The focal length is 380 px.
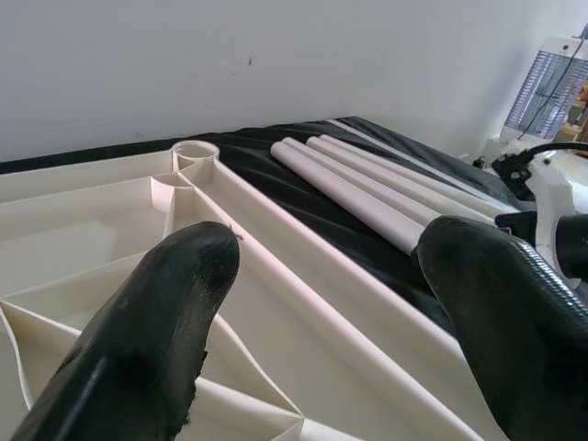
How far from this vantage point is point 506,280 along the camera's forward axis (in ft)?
0.229

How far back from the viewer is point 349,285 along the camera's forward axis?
332mm

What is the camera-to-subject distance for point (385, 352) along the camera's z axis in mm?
278

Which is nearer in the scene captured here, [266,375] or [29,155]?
[266,375]

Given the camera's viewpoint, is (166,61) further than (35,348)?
Yes

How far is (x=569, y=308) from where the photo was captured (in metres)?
0.060

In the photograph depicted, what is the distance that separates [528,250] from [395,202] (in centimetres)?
42.1

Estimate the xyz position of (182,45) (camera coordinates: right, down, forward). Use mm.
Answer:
(-159, -237, 510)

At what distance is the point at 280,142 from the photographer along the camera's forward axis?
60.6cm

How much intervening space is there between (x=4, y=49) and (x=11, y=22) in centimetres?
2.7

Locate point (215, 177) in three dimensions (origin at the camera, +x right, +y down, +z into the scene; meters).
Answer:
(-0.105, -0.051, 0.471)

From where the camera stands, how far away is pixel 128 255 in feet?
1.086

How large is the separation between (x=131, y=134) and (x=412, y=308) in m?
0.429

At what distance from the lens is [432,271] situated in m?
0.094

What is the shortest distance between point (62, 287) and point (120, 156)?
265 millimetres

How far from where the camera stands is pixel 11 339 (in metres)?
0.226

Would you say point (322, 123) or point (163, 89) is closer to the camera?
point (163, 89)
